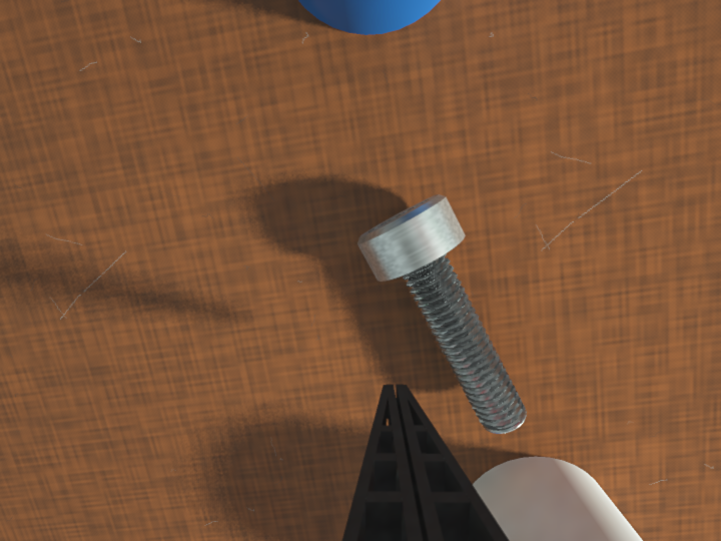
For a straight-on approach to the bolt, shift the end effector 2.0 centimetres right and 2.7 centimetres up.
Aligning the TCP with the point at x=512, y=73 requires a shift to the right.
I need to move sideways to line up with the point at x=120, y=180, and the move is 12.0 centimetres left.
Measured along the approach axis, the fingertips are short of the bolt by 1.5 centimetres.
